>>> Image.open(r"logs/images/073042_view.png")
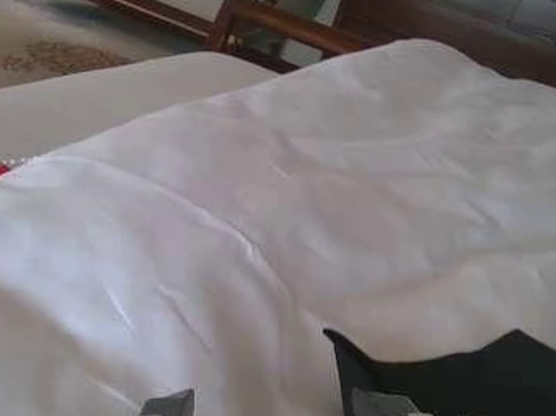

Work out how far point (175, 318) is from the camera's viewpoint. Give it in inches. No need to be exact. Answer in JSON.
{"result_in": 10}
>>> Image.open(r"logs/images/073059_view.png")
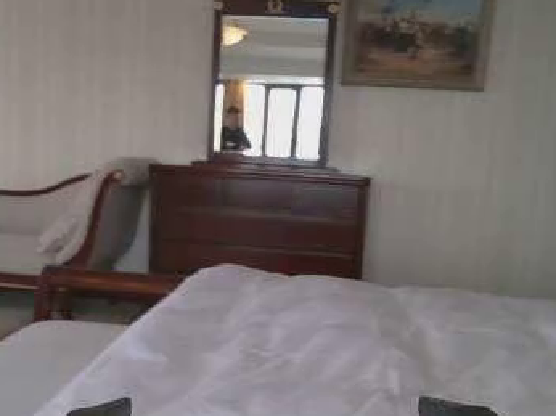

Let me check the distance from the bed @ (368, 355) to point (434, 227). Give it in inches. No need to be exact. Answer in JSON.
{"result_in": 107}
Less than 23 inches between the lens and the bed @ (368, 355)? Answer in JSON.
{"result": false}
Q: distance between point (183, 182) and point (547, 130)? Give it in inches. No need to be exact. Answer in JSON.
{"result_in": 80}
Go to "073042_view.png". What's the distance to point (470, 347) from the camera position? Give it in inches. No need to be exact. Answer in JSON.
{"result_in": 13}
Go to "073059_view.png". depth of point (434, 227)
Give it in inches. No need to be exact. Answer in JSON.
{"result_in": 147}
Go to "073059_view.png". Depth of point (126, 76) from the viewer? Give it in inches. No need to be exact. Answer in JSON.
{"result_in": 148}
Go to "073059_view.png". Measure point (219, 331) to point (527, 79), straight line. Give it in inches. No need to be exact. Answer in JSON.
{"result_in": 118}
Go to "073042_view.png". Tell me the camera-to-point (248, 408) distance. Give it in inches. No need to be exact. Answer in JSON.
{"result_in": 10}
